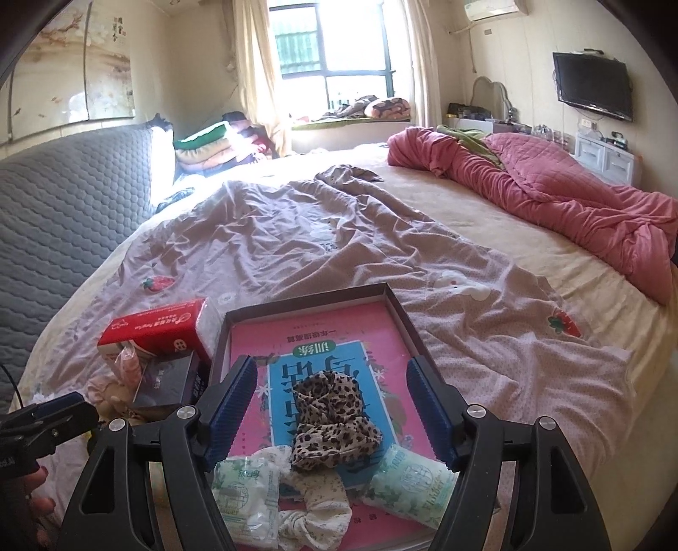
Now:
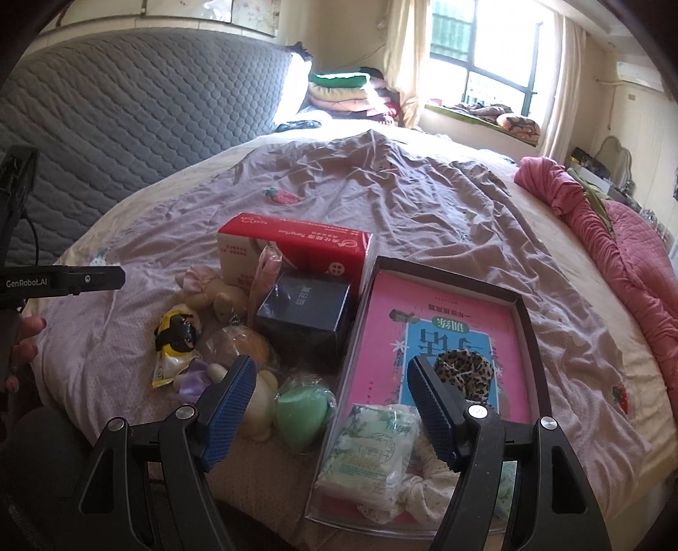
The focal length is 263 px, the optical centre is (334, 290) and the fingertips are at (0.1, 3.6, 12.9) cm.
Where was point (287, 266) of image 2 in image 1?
[150, 356]
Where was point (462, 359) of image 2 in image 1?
[319, 383]
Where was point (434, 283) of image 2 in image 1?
[290, 314]
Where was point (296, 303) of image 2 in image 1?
[156, 387]
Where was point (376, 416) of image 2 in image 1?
[231, 467]
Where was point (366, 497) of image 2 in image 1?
[239, 540]
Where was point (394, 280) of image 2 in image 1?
[249, 328]
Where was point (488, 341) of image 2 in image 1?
[361, 347]
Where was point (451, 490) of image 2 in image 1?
[339, 517]
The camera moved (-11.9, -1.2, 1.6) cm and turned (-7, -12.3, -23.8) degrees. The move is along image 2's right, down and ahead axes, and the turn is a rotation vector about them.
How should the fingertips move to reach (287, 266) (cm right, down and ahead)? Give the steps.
Same point in image 1: (150, 356)
Lens distortion: too large to triangulate
Depth by eye: about 27.4 cm
Right of the camera = (x - centre x) * depth / focal length = (287 - 334) * 27.4 / 263 = -4.9 cm
Down from the camera = (y - centre y) * depth / focal length = (266 - 290) * 27.4 / 263 = -2.5 cm
From the fingertips = (right, down, depth) - fingertips = (-4.9, -2.5, 27.4) - (0.1, 3.6, 12.9) = (-5.0, -6.1, 14.5) cm
Between the fingers? no
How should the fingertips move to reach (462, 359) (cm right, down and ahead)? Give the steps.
Same point in image 1: (319, 383)
Lens distortion: too large to triangulate
Depth by eye: about 23.1 cm
Right of the camera: about 12.8 cm
Down from the camera: about 6.9 cm
From the fingertips = (right, down, depth) - fingertips = (12.8, 6.9, 23.1) - (0.1, 3.6, 12.9) = (12.7, 3.3, 10.2) cm
Between the fingers? no
